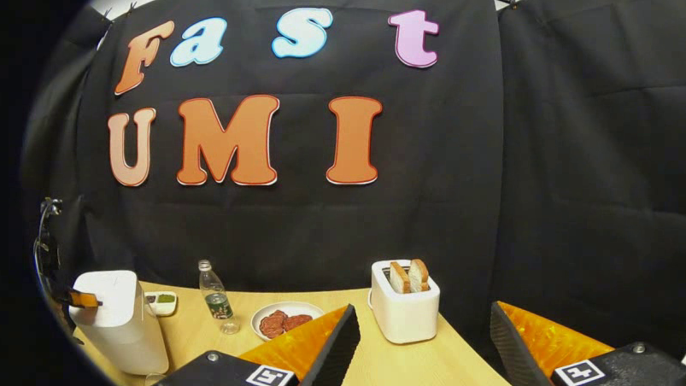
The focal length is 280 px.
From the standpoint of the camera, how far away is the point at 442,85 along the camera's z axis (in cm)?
83.3

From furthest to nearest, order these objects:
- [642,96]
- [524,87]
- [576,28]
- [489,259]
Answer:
[489,259], [524,87], [576,28], [642,96]

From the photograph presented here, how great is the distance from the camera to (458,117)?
843 mm

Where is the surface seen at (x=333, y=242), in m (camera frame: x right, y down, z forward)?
(-0.035, 0.183, 0.878)

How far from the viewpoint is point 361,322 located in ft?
2.015

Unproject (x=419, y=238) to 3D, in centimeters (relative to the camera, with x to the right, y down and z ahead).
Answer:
(25.8, 18.0, 89.2)

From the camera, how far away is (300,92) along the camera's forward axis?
80.3cm

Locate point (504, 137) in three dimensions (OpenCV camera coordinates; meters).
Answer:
(0.592, -0.239, 0.865)

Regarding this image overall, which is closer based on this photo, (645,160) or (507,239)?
(645,160)

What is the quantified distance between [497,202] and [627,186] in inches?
20.09

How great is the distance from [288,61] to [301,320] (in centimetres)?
85.2

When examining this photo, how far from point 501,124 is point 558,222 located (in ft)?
1.537

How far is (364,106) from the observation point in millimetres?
822

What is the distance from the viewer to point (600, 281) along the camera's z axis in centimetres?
43.1

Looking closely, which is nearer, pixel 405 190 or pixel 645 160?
pixel 645 160

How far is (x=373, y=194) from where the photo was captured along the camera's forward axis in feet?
2.835

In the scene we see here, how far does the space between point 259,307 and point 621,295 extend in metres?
0.989

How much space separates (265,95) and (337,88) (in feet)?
0.761

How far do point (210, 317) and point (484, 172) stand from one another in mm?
1051

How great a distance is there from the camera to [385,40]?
799 mm

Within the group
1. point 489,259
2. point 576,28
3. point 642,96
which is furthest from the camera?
point 489,259

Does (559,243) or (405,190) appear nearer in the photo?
(559,243)

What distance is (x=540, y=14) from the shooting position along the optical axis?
2.031 feet
